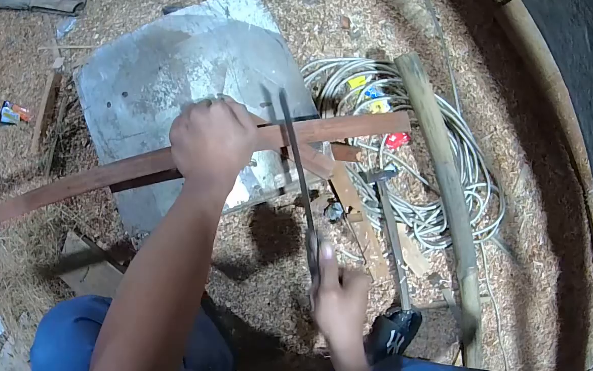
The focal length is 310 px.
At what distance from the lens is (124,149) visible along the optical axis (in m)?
0.39

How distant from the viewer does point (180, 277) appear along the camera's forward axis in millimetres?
226

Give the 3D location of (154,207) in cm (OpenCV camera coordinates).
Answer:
(-19.2, 2.6, 39.4)

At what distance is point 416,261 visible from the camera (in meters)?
0.60

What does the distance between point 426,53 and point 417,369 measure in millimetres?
661

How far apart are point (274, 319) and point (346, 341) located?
0.31 m

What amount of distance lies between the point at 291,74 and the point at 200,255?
0.29 meters

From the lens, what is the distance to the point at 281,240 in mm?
607

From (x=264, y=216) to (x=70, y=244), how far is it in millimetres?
445

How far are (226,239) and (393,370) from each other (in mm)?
428

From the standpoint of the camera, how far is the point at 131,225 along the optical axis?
15.28 inches

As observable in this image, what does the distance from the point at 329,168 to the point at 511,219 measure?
49.2cm

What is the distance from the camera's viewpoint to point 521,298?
0.60 m

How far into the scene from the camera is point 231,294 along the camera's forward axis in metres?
0.62

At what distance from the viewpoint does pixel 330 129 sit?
416mm

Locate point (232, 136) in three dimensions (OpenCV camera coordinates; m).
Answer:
(-0.072, -0.057, 0.351)

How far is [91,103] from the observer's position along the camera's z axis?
0.38m

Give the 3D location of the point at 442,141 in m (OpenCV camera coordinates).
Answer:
(0.267, -0.089, 0.528)
